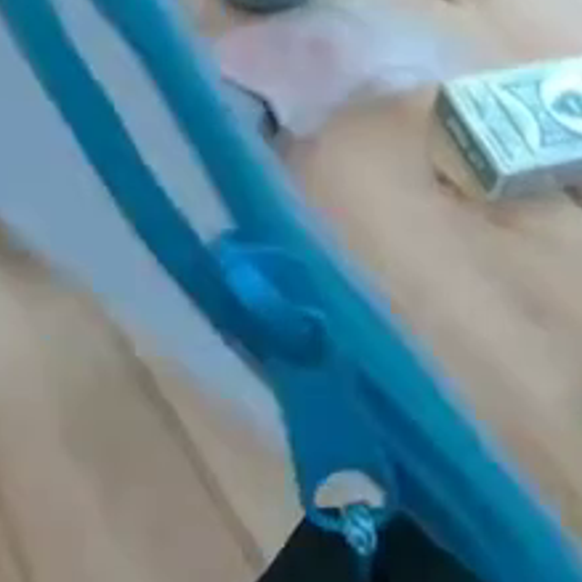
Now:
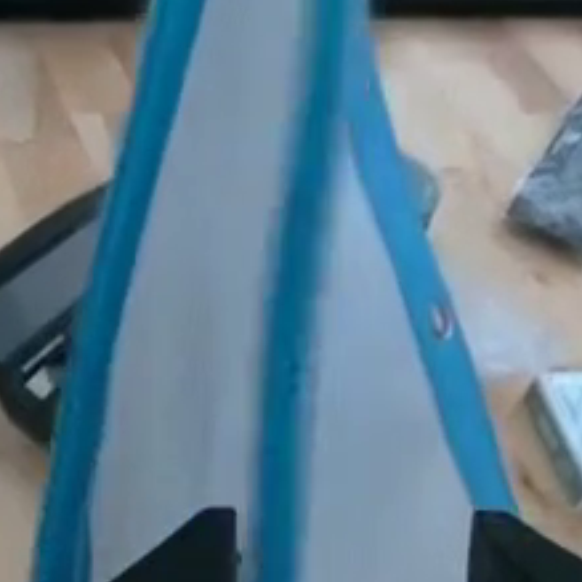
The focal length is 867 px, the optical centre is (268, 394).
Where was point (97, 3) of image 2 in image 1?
out of view
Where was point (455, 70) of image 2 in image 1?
out of view
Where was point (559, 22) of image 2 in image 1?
out of view
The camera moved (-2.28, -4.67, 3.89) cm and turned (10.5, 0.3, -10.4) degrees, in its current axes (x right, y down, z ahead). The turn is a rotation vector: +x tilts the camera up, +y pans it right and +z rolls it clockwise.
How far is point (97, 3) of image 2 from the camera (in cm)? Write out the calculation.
Match in image 1: out of view, so can't triangulate
Estimated depth ≈ 53.6 cm
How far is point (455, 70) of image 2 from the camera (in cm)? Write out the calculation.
Match in image 1: out of view, so can't triangulate
Estimated depth ≈ 60.3 cm
